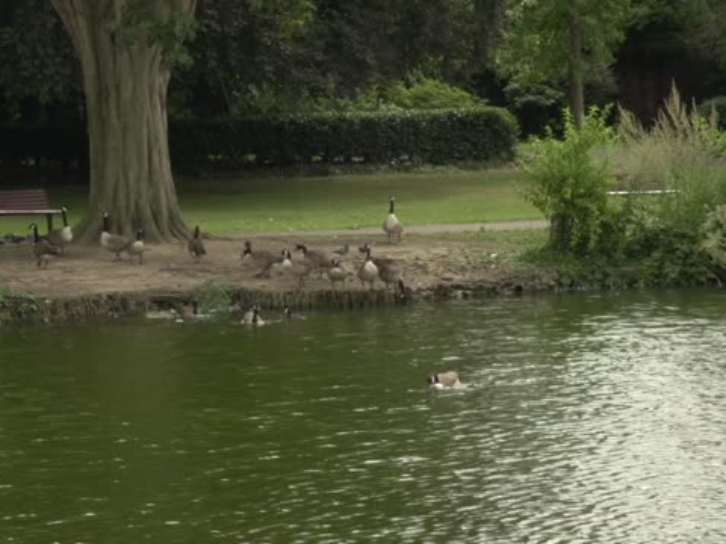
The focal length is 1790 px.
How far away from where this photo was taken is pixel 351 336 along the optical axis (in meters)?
25.5

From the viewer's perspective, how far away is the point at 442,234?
34.2 m

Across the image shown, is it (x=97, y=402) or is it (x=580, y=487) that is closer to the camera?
(x=580, y=487)

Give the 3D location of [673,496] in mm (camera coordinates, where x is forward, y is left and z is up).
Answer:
(16049, -2771, -2003)

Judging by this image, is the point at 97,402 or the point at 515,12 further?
the point at 515,12

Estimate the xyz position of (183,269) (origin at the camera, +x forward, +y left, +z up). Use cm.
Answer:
(2935, 294, 4)

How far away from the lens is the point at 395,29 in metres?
48.0

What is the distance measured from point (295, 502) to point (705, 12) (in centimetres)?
5237

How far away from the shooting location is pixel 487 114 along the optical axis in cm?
5743

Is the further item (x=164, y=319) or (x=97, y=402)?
(x=164, y=319)

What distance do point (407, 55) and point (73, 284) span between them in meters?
22.1

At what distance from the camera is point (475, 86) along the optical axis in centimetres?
7648

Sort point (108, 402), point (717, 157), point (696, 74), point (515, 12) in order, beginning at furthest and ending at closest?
point (696, 74) → point (515, 12) → point (717, 157) → point (108, 402)

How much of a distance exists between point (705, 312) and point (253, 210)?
16.4 meters

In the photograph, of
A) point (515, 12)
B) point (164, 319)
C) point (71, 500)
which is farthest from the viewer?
point (515, 12)

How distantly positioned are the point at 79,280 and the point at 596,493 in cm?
1423

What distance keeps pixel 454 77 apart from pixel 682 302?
139 feet

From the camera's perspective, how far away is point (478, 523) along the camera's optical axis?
15170mm

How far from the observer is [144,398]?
21017 millimetres

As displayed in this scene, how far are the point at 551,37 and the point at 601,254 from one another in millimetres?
25405

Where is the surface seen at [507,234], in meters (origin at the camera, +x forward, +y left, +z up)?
(33.65, -2.70, 0.69)

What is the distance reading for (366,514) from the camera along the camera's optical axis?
15543mm

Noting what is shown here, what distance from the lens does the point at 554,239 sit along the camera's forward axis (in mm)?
31618
